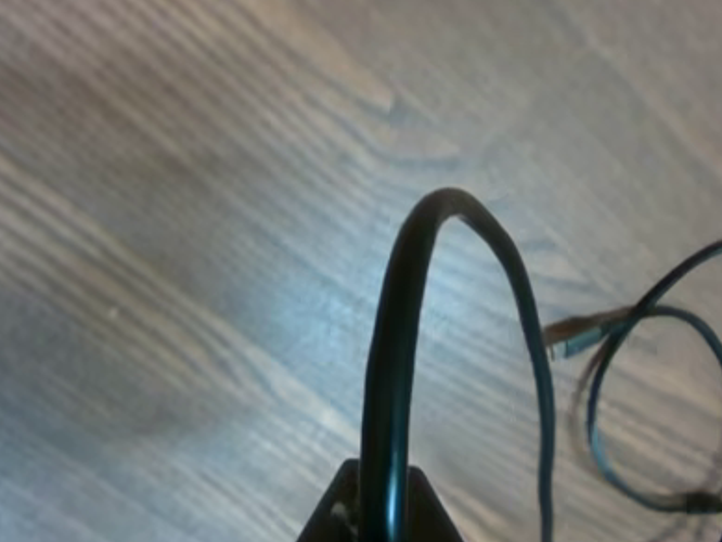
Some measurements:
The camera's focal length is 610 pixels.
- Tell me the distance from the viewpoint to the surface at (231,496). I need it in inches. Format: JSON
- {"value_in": 10.1}
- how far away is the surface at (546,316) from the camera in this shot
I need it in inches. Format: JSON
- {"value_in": 11.4}
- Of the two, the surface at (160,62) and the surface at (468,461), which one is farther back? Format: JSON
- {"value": "surface at (468,461)"}
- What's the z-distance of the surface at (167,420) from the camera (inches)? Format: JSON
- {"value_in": 9.8}
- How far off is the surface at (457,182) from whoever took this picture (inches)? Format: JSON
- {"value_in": 10.9}
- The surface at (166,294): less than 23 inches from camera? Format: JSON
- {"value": true}
